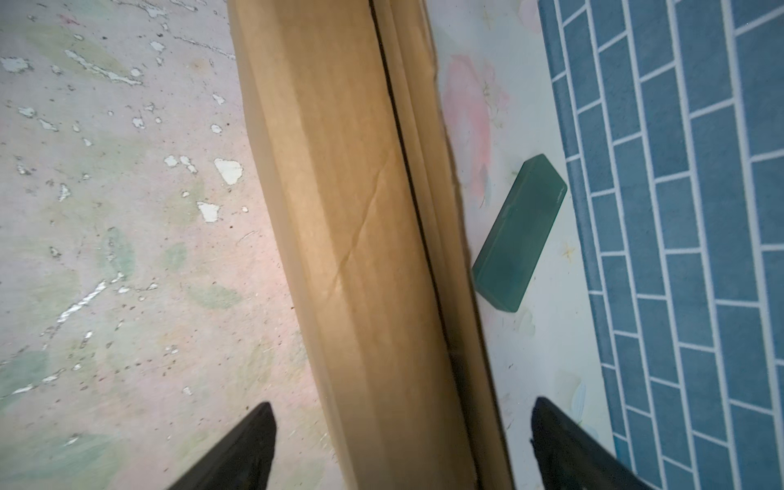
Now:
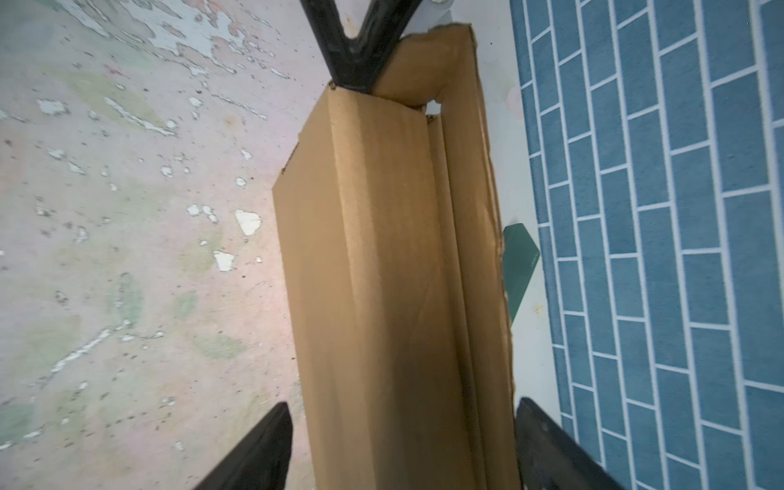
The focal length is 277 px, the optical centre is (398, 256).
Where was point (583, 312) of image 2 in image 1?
[624, 251]
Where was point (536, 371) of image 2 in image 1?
[570, 321]
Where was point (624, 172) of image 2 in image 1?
[671, 72]
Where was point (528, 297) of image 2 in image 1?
[554, 237]
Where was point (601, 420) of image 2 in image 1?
[649, 369]
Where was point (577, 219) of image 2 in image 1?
[613, 144]
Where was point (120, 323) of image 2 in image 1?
[114, 276]
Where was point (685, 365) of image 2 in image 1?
[754, 297]
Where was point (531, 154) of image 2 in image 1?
[553, 78]
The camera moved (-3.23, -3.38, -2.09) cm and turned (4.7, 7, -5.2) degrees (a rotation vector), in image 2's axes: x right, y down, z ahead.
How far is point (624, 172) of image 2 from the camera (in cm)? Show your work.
In image 1: (671, 72)
Lens distortion: small, but non-square pixels can throw off triangulation
Depth by eye ≈ 41.8 cm
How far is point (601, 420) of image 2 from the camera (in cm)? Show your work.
In image 1: (649, 369)
Lens distortion: small, but non-square pixels can throw off triangulation
Depth by eye ≈ 48.0 cm
